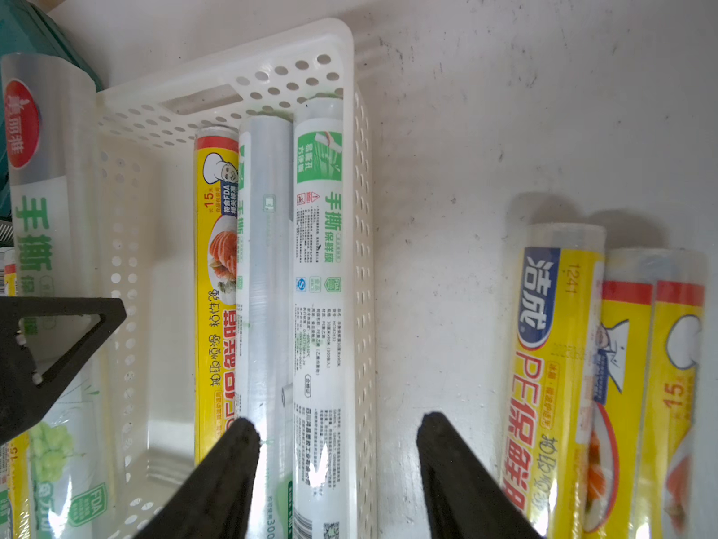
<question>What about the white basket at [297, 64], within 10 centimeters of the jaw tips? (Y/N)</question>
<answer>N.</answer>
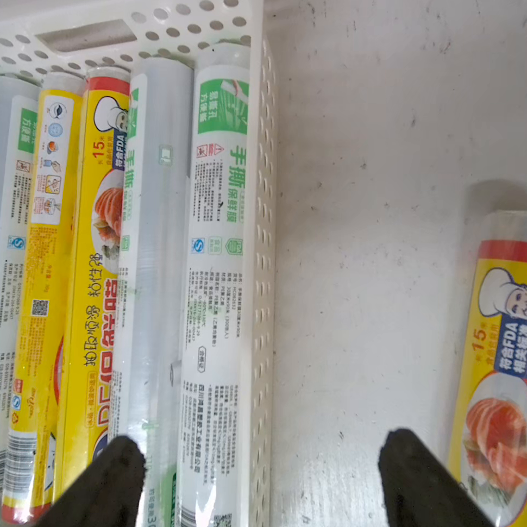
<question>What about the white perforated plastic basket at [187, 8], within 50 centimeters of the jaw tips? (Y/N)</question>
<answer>Y.</answer>
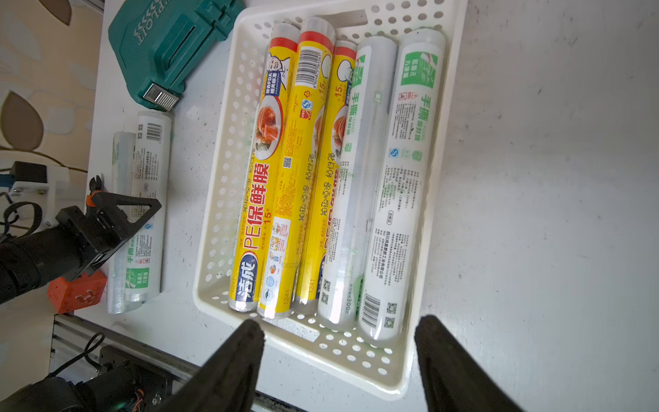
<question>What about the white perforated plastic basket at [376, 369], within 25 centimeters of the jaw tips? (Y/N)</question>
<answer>Y.</answer>
